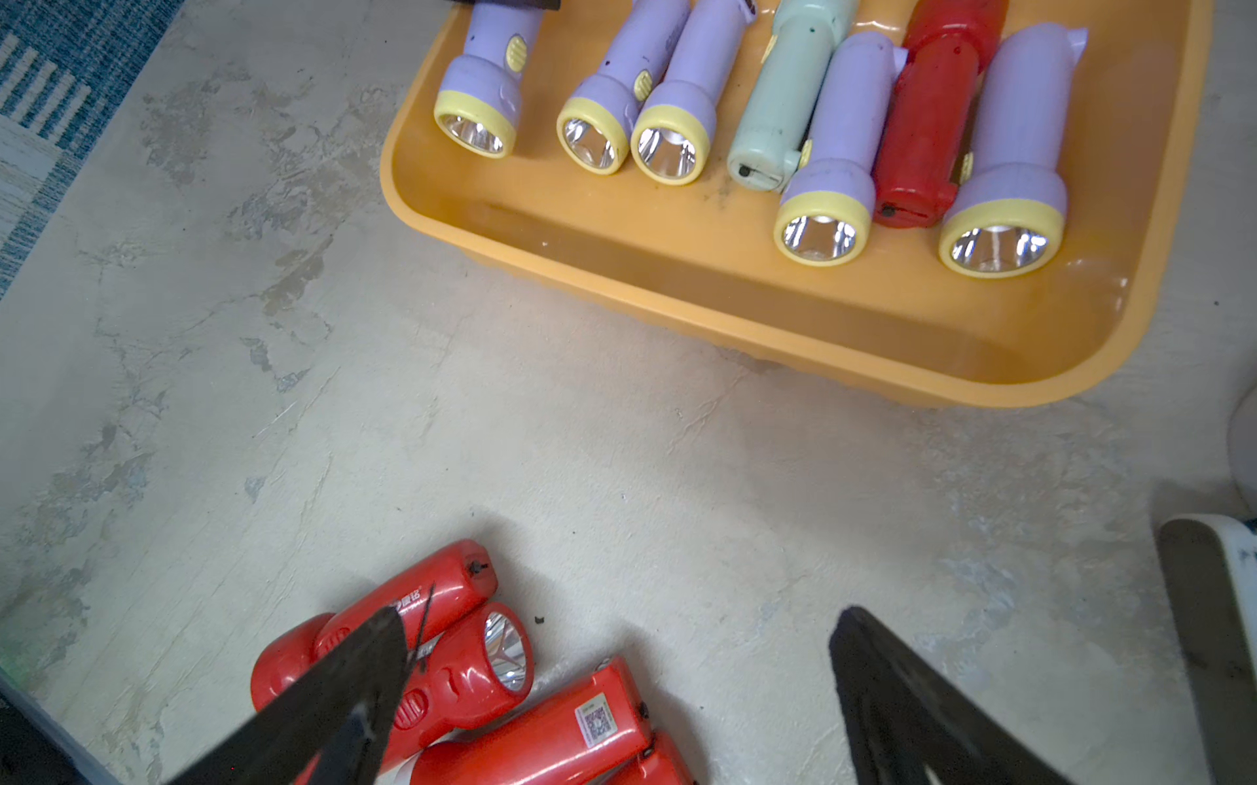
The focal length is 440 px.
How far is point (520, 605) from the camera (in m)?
0.247
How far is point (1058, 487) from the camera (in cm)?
20.8
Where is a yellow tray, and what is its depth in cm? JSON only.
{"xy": [918, 333], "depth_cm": 23.5}
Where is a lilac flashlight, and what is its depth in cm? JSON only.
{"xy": [478, 99], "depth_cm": 25.7}
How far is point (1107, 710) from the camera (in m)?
0.186
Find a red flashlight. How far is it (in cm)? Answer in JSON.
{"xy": [953, 28], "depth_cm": 23.2}
